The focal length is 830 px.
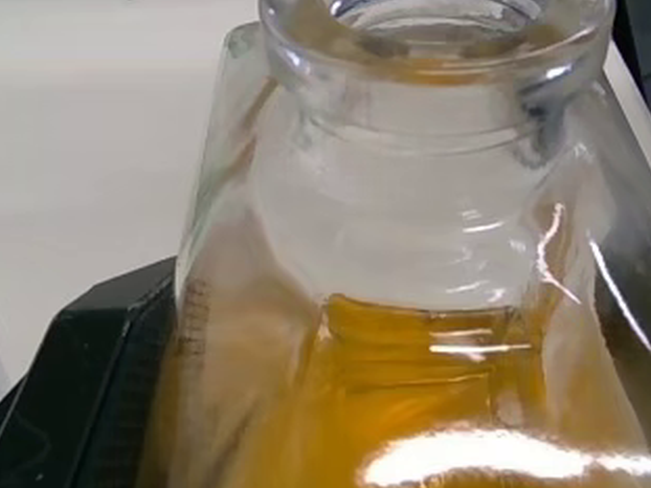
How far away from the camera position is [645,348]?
2.92 inches

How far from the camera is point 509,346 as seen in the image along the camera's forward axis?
0.260 ft

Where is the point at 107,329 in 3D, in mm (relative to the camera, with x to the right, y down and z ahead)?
(-19, 8, 74)

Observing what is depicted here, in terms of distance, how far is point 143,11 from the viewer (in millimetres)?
356

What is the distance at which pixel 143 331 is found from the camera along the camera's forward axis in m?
0.07

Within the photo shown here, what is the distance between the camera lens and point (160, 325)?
0.258 feet

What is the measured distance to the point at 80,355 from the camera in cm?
7.1

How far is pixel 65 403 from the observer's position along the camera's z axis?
0.07m

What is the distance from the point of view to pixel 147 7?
0.36 m

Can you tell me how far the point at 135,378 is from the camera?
7.1cm
